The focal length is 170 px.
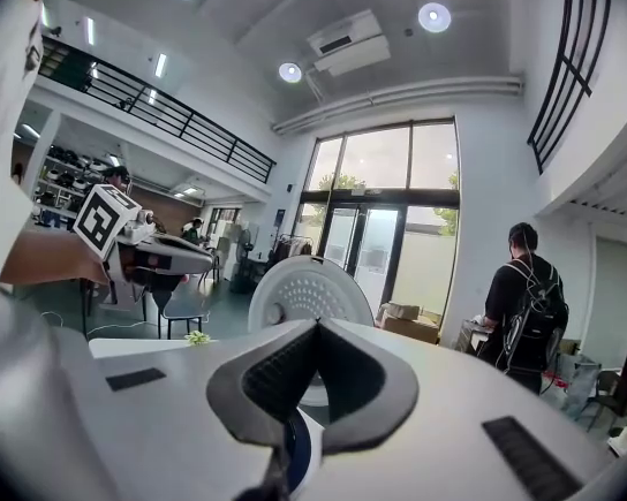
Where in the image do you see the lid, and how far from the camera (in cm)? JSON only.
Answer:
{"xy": [308, 286], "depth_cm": 31.2}

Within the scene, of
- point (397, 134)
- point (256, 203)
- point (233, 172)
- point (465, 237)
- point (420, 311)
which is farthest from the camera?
point (256, 203)

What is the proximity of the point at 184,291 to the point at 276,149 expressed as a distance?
460.9 centimetres

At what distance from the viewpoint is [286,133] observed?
4705 mm

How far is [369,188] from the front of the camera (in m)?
3.28

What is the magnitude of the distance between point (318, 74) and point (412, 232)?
175.48 inches

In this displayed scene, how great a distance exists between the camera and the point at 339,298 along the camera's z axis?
0.27 meters

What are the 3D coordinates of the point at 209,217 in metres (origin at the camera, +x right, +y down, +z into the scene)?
(-4.255, -1.294, 6.433)

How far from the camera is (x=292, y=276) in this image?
33.4 cm

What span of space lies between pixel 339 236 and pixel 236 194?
3802mm

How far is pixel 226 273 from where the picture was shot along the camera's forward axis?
4516 millimetres

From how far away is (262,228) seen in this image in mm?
4692

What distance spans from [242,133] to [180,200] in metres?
4.07

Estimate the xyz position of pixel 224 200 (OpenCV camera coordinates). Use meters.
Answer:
(-3.478, -1.869, 6.181)

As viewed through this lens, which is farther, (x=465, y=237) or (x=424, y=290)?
(x=424, y=290)

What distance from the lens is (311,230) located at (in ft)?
13.31

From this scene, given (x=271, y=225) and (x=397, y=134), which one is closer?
(x=397, y=134)

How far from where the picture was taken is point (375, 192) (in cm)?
320.0

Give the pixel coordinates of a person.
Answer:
[524, 298]
